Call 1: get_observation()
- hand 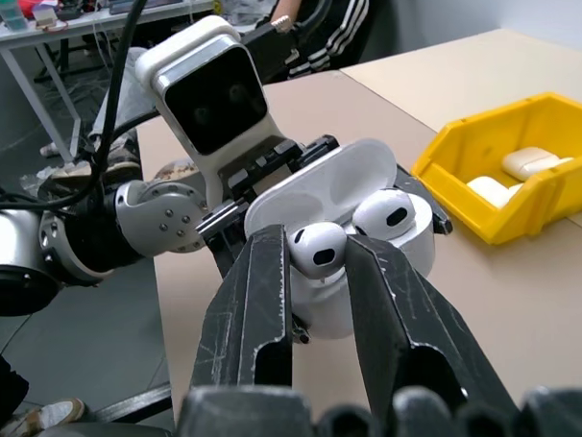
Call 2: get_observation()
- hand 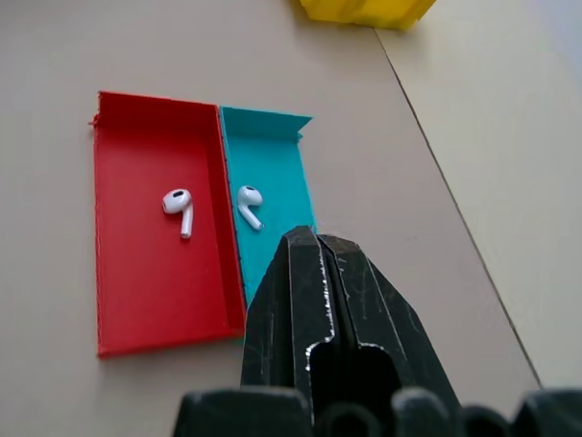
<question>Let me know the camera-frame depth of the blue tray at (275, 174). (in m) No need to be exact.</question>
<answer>0.27 m</answer>
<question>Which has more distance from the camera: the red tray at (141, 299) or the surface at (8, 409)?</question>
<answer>the red tray at (141, 299)</answer>
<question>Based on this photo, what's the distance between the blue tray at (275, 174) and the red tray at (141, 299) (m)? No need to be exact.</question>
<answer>0.12 m</answer>
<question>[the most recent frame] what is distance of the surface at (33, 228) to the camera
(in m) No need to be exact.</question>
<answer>0.20 m</answer>
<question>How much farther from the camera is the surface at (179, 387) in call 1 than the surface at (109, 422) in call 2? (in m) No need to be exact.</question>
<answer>0.10 m</answer>
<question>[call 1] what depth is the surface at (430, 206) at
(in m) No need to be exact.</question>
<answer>0.14 m</answer>
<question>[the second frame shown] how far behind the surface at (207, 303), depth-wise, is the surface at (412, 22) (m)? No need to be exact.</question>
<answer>0.18 m</answer>
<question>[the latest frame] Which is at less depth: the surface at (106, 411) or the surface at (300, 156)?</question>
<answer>the surface at (106, 411)</answer>
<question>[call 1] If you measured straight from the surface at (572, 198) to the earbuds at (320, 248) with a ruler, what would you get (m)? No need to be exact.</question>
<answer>0.32 m</answer>
